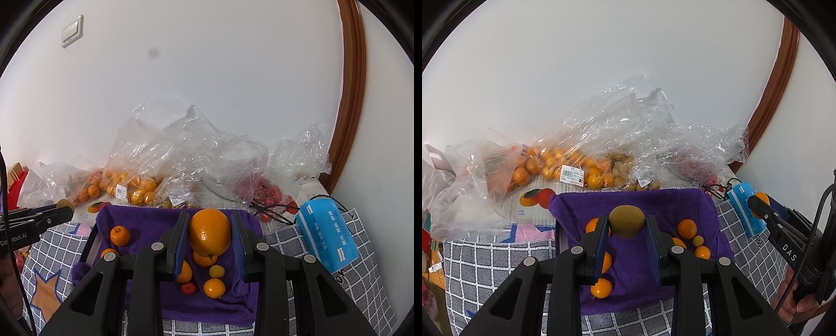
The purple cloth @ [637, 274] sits 9.4 inches from the camera.
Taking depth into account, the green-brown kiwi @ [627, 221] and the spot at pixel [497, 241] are 10.8 inches apart.
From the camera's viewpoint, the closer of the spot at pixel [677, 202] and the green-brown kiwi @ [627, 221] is the green-brown kiwi @ [627, 221].
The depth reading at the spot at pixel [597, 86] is 11.5 inches.
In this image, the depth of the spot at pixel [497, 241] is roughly 8.2 inches.
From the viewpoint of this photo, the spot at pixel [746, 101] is 15.4 inches away.
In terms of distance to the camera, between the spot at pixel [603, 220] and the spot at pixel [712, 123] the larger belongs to the spot at pixel [712, 123].
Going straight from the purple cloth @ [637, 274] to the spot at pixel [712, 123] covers 18.8 inches.
